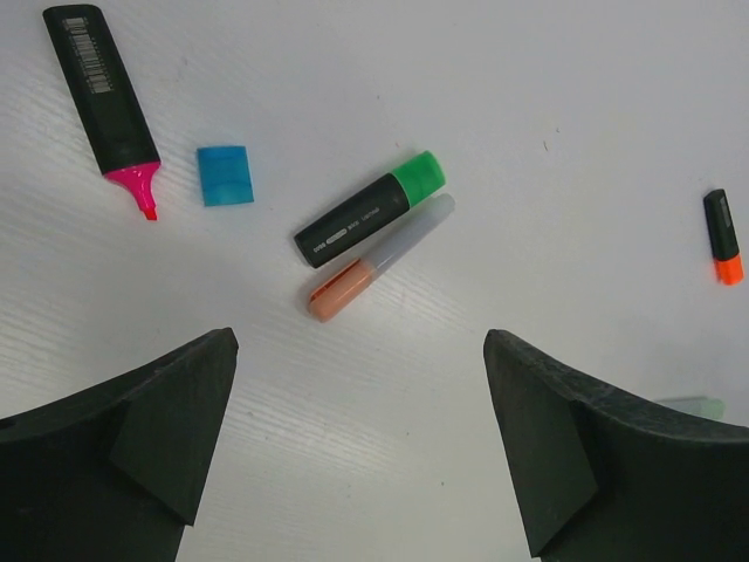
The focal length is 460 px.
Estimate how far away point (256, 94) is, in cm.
25.0
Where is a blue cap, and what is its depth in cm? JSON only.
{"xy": [222, 164], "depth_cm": 23.8}
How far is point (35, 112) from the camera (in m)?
0.208
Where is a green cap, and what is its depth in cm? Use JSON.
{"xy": [419, 176], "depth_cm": 28.9}
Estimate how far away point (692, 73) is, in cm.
42.0
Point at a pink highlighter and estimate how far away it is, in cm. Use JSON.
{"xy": [123, 146], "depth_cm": 21.2}
